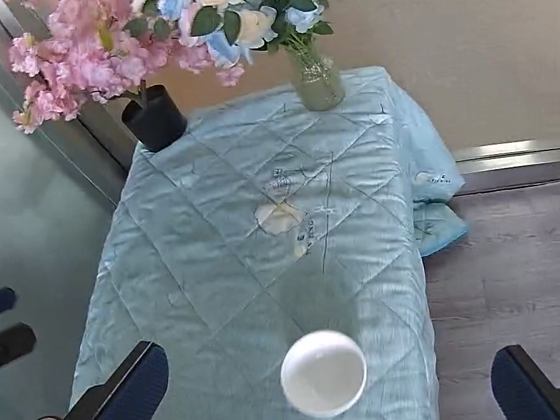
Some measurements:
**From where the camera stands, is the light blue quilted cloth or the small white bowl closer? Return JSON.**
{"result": "small white bowl"}

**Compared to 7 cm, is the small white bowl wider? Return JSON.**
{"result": true}

